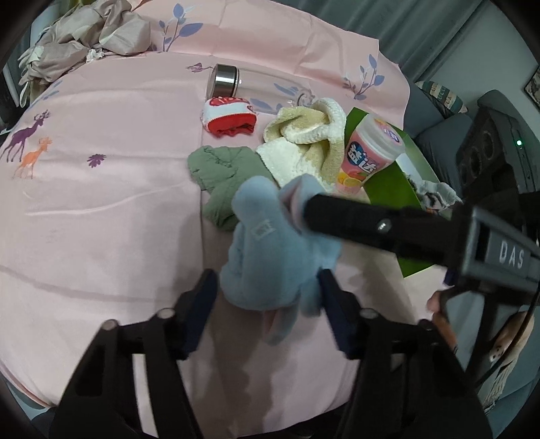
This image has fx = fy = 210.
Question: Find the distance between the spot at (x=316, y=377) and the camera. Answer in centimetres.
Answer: 14.2 cm.

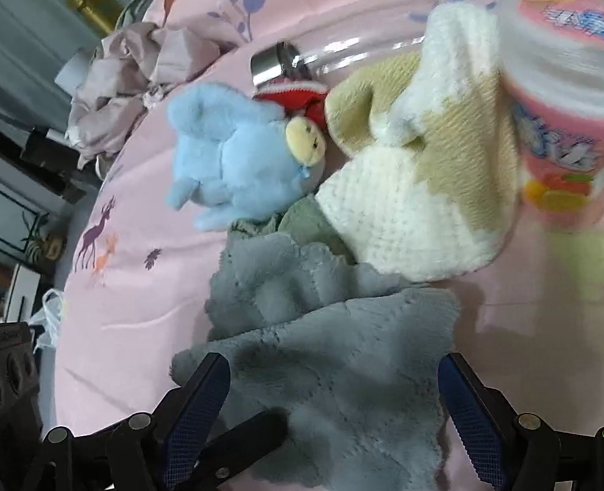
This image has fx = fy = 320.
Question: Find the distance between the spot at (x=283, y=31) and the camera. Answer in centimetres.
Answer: 39.5 cm.

